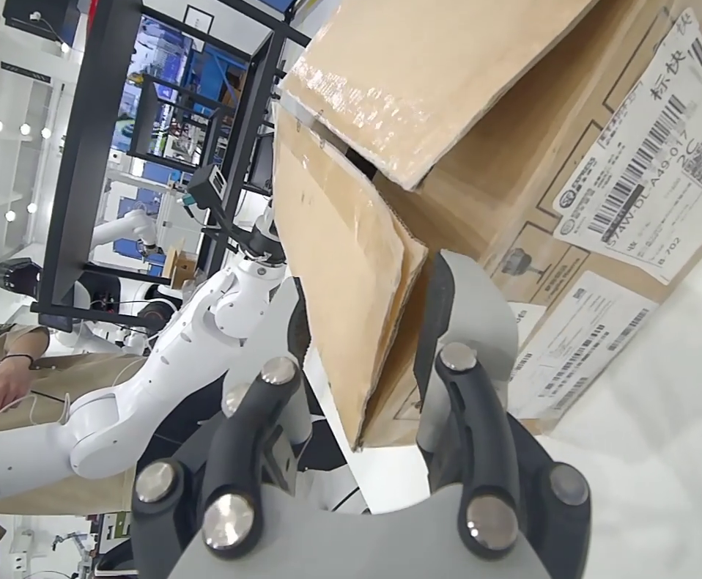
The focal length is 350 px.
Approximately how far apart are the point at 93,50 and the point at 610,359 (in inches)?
38.32

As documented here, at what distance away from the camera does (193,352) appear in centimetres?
53.9

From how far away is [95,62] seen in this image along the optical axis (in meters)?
0.69

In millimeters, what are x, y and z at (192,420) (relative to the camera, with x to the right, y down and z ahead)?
(-371, 308, 864)

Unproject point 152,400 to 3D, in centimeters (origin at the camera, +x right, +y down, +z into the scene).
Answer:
(-29.5, 16.7, 55.1)

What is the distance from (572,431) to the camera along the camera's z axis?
9.67 inches

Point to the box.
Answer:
(579, 60)

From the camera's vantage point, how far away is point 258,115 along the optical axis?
827 mm

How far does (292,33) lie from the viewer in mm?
810

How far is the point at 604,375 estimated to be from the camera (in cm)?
23.4

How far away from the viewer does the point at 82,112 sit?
0.70m

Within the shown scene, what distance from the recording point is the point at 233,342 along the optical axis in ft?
1.83
